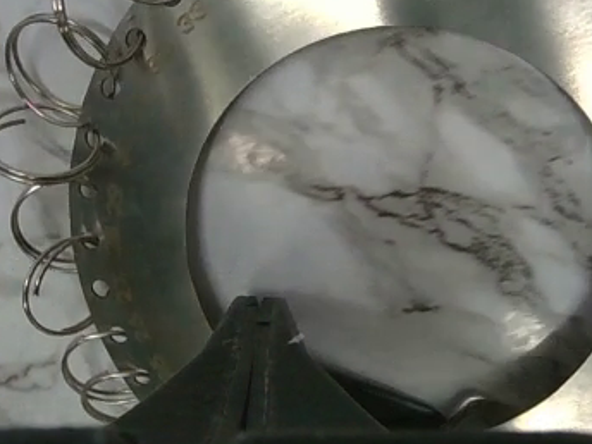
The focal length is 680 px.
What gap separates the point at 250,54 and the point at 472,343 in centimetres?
7.6

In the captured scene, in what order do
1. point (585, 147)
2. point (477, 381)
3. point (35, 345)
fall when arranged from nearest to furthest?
point (585, 147)
point (477, 381)
point (35, 345)

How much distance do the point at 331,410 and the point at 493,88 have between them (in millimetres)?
72

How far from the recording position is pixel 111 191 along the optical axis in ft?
0.480

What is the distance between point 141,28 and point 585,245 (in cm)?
9.7

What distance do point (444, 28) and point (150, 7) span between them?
0.056 metres

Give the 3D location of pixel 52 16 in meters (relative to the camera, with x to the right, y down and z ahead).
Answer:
(-0.050, -0.042, 0.137)

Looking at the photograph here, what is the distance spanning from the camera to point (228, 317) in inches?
5.04

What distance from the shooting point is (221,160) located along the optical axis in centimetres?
14.1

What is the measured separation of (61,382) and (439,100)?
0.116 meters

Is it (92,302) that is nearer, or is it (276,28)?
(276,28)

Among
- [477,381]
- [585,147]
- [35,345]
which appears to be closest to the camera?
[585,147]

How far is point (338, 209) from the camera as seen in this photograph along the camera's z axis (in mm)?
140

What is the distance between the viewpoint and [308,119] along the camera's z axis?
0.442ft

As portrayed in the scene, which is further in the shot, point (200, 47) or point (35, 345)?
point (35, 345)

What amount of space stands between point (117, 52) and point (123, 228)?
0.038 m

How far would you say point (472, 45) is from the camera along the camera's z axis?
0.124m

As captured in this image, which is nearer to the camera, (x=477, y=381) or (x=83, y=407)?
(x=477, y=381)

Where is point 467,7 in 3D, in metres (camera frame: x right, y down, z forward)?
(0.031, -0.038, 0.121)

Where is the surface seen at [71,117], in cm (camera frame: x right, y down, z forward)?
(-4.8, -2.2, 14.4)

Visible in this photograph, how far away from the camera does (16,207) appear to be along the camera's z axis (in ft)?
0.508

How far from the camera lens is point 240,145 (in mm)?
139

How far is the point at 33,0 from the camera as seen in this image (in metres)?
0.137
